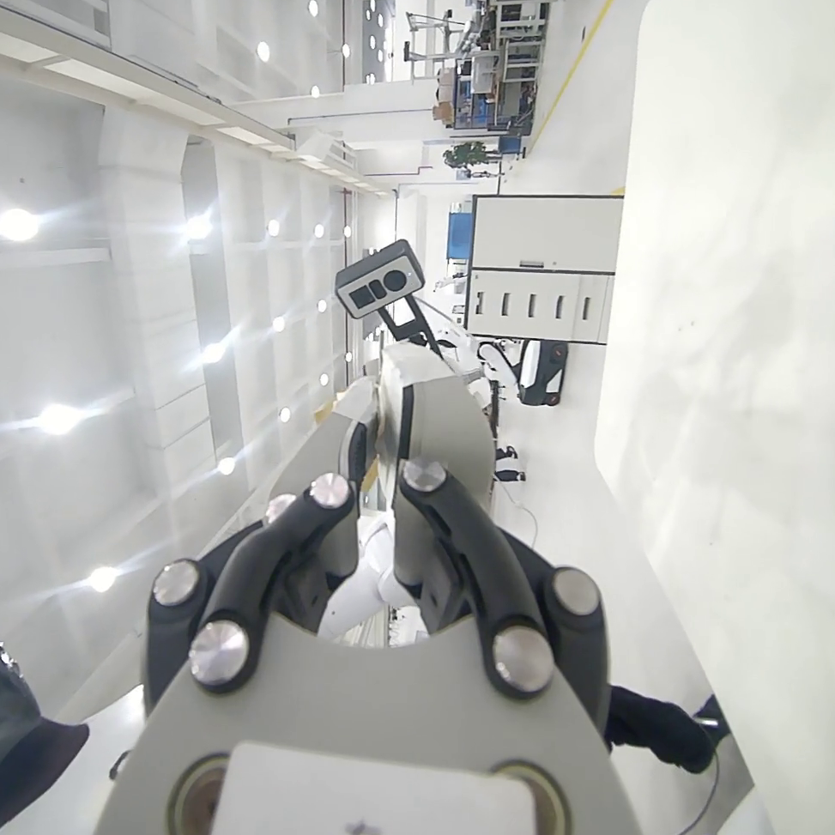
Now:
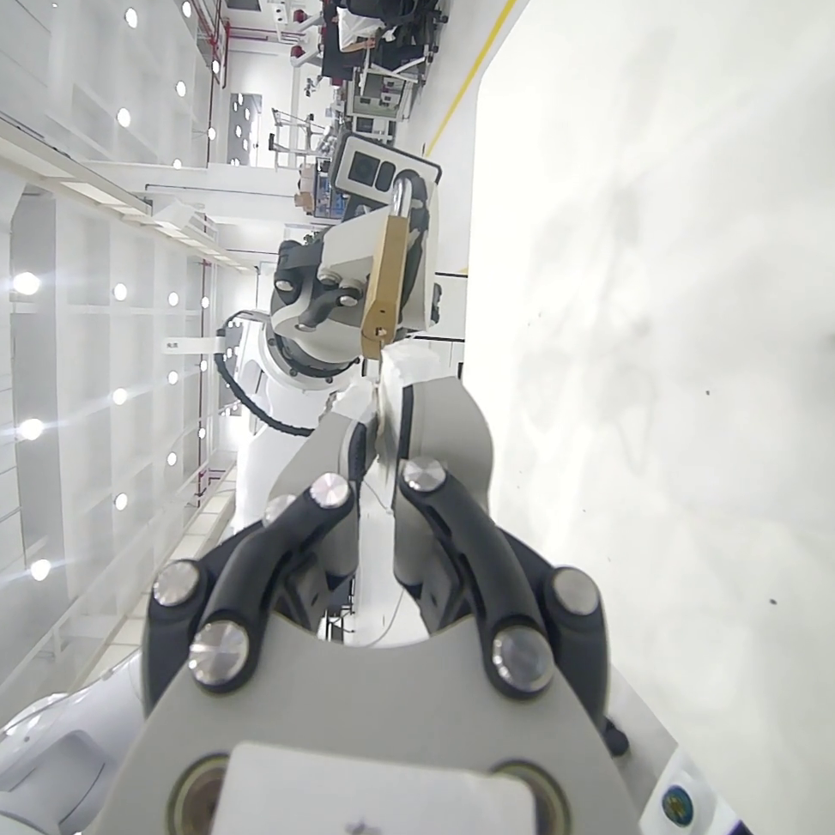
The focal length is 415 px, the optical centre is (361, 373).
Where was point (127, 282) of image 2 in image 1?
[279, 218]
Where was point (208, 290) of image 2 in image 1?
[349, 219]
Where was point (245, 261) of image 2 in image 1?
[383, 185]
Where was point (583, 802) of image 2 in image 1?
on the gripper
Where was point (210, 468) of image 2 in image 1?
hidden
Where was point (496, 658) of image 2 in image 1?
on the gripper
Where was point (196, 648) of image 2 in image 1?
on the gripper
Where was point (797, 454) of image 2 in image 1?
out of view
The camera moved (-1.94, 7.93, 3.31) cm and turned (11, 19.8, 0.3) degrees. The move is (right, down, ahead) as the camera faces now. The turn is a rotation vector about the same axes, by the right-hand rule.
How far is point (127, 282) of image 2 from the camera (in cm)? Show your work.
In image 1: (279, 218)
Lens distortion: small
Without the rotation = (279, 218) rotated by (-11, -19.8, -0.3) degrees = (121, 290)
Parallax in y = 290 - 282 = 8 px, too small to triangulate
Depth: about 484.9 cm
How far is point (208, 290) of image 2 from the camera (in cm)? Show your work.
In image 1: (349, 219)
Lens distortion: small
Without the rotation = (349, 219) rotated by (-11, -19.8, -0.3) degrees = (202, 298)
Parallax in y = 298 - 290 = 8 px, too small to triangulate
Depth: about 647.1 cm
